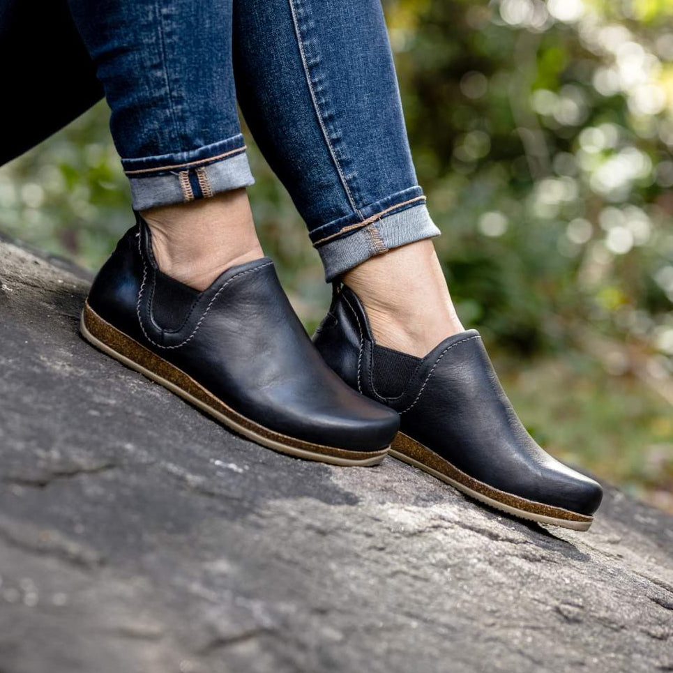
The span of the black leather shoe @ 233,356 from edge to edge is 115 millimetres.
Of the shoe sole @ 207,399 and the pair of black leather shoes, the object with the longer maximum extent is the pair of black leather shoes.
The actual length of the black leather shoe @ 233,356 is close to 258 millimetres.
